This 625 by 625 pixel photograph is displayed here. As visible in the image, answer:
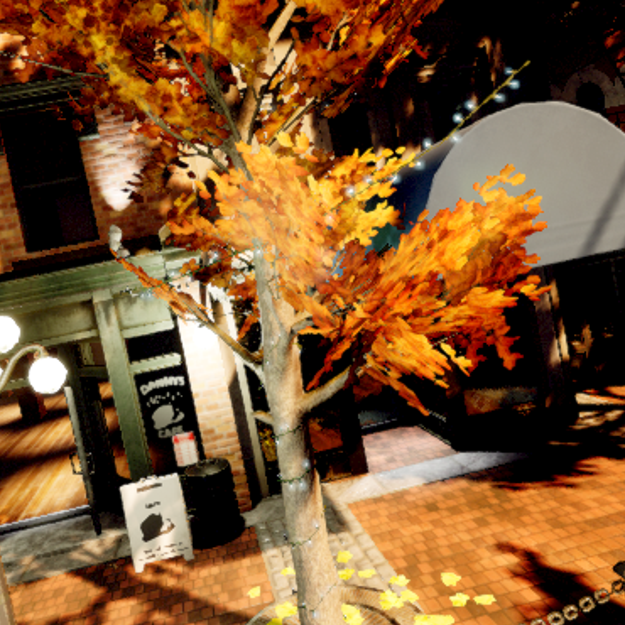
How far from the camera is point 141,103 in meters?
3.73

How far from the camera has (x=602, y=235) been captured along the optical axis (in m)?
4.68

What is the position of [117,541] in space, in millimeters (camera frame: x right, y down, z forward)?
(-2770, 3206, 7391)

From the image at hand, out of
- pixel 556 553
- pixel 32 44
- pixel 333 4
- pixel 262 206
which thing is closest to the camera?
pixel 262 206

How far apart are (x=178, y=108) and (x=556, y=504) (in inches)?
242

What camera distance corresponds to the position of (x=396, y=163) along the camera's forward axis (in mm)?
4938

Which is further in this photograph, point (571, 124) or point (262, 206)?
point (571, 124)

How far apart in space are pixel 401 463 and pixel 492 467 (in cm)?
130

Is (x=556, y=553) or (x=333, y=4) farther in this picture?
(x=556, y=553)

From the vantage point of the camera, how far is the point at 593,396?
1044 centimetres

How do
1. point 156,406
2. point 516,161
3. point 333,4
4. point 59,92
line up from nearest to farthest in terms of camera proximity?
1. point 333,4
2. point 516,161
3. point 59,92
4. point 156,406

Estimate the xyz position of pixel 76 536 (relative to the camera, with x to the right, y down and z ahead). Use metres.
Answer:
(-3.45, 3.25, 7.57)

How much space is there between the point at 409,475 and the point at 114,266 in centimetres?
515

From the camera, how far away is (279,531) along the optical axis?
7.09m

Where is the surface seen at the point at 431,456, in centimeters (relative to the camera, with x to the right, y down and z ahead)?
(175, 220, 881)

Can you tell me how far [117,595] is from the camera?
614 centimetres

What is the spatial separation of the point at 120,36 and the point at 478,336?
117 inches

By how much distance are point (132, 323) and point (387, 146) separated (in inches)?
185

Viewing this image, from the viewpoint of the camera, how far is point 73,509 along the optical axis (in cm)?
855

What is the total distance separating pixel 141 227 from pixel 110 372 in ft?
6.85

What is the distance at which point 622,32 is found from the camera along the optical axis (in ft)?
34.0

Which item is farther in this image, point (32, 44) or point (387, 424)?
point (387, 424)

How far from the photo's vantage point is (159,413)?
24.5 ft
